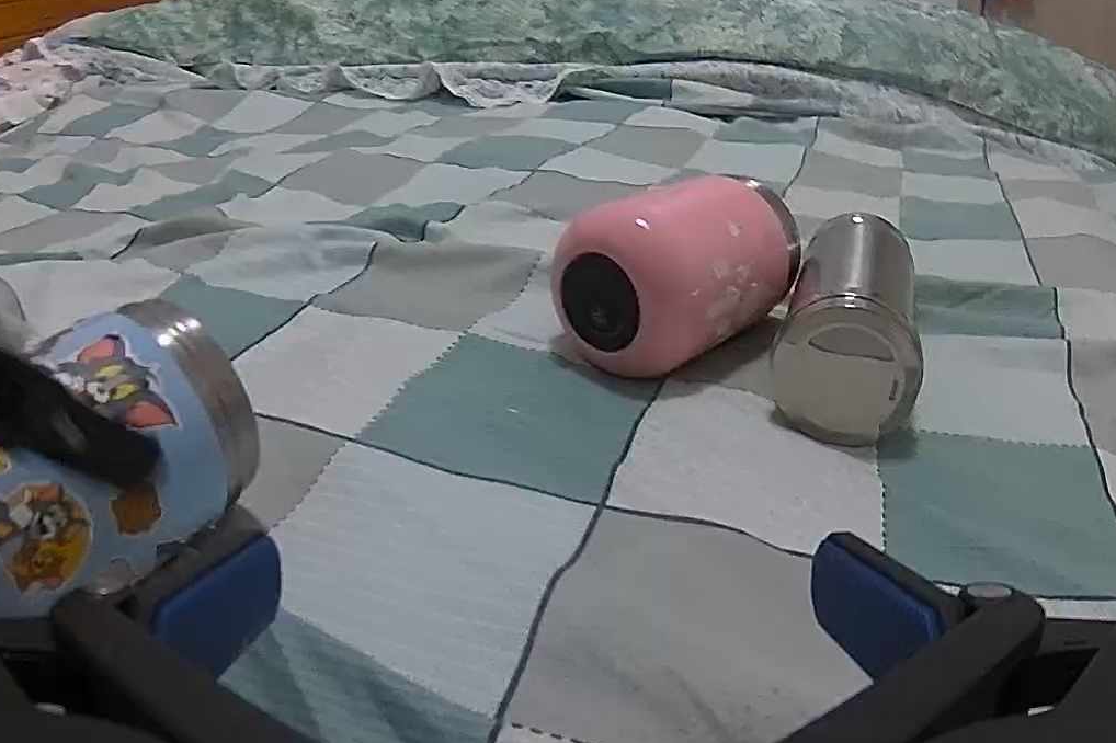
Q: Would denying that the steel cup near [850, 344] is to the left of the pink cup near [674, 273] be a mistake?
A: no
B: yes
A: A: no
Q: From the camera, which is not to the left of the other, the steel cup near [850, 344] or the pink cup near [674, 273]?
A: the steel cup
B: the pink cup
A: A: the steel cup
